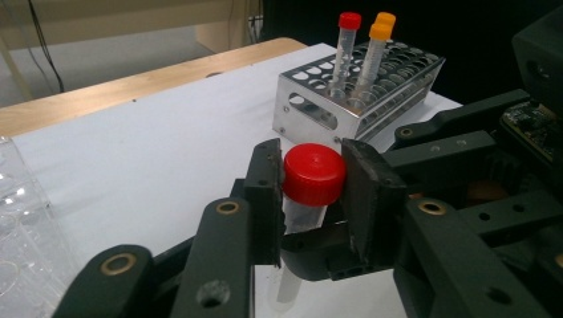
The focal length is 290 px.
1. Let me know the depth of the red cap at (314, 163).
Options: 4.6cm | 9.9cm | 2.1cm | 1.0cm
9.9cm
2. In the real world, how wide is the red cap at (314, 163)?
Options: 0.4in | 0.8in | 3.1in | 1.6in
0.8in
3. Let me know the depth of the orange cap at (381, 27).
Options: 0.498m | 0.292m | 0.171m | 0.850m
0.292m
